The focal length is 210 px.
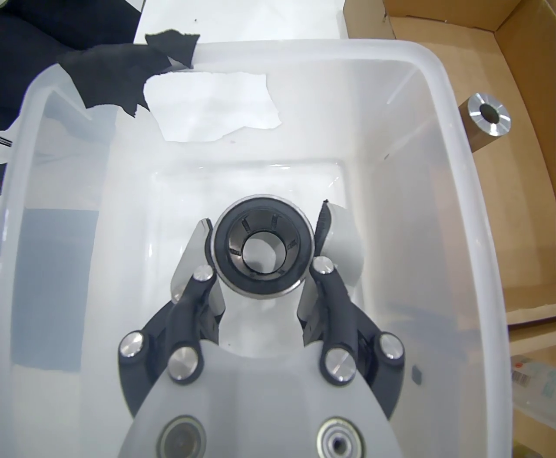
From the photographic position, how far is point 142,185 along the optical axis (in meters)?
0.176

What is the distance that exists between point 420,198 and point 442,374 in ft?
0.272

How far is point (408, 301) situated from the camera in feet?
0.365

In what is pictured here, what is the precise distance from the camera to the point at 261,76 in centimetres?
10.0

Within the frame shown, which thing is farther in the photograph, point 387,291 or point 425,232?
point 387,291

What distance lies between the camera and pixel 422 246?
0.100 metres

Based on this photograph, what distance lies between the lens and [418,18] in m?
0.217

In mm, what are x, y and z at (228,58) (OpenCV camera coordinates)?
(-20, -74, 92)

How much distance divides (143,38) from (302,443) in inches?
13.23

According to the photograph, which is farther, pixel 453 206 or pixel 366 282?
pixel 366 282

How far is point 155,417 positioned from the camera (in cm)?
4.6

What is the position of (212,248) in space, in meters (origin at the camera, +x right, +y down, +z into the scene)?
(-0.029, 0.014, 0.102)

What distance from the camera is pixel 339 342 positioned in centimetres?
6.2

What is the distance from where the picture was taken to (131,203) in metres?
0.172

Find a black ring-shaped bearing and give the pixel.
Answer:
(225, 252)

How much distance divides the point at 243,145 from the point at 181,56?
0.072 meters

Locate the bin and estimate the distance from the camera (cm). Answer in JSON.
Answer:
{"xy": [303, 44], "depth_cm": 9.0}

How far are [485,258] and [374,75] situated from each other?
0.317ft

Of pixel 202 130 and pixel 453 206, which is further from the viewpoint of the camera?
pixel 202 130
